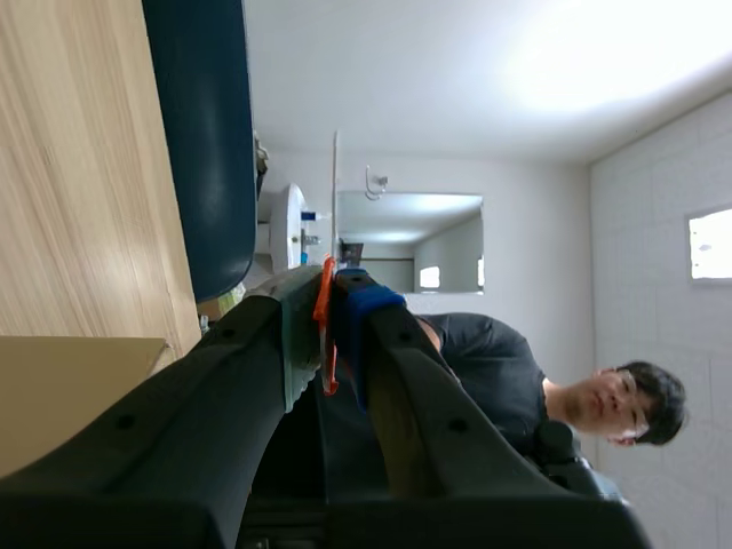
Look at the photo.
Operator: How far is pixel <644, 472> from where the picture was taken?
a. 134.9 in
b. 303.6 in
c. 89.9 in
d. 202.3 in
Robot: c
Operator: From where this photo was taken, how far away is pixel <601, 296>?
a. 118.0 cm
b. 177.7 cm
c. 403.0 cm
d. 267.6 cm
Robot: d
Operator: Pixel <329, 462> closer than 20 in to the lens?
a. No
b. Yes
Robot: a
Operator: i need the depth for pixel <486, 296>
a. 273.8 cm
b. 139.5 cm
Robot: a
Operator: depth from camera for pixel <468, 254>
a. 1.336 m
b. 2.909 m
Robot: b
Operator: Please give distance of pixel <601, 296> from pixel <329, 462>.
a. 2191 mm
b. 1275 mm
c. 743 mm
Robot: a
